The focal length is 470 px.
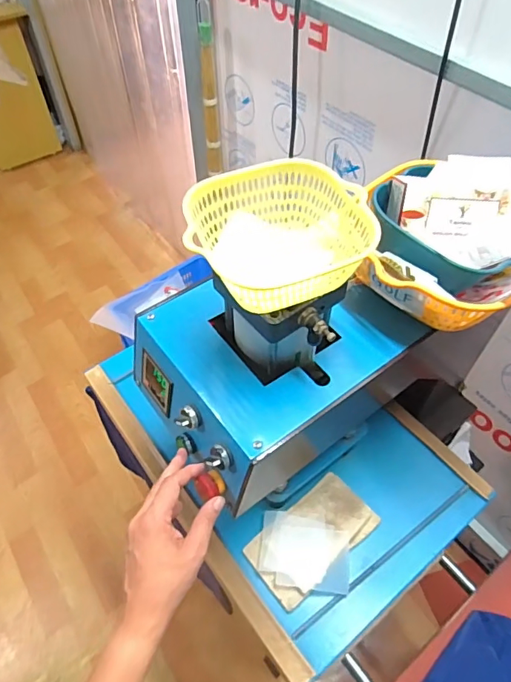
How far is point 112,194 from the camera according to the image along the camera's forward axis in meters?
2.597

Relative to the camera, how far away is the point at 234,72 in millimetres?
1252

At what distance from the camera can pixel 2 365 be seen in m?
1.892

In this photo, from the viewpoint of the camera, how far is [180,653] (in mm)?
1288

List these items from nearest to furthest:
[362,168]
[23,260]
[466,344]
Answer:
[466,344], [362,168], [23,260]

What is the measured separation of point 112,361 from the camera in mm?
880

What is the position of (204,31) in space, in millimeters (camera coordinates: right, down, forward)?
(-123, -749, 1148)

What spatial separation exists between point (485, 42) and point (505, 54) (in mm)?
35

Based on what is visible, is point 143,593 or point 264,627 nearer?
point 143,593

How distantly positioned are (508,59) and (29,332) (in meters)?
1.900

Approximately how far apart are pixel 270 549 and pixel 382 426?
10.96 inches

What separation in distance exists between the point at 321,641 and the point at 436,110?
828 mm

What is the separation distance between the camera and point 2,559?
1.435 m

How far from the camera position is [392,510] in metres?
0.709

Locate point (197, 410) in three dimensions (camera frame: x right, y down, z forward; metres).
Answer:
(-0.067, 0.079, 0.543)

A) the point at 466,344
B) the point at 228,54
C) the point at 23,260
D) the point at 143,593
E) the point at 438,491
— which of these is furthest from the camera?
the point at 23,260

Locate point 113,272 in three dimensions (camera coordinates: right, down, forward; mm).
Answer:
(-666, -322, 2219)

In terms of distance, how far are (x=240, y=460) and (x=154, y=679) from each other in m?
1.093

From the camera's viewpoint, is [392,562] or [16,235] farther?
[16,235]

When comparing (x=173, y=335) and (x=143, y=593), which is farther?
(x=173, y=335)

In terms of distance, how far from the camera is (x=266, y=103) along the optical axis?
121.7cm

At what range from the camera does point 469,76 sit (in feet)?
2.412

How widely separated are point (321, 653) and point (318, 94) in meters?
1.037
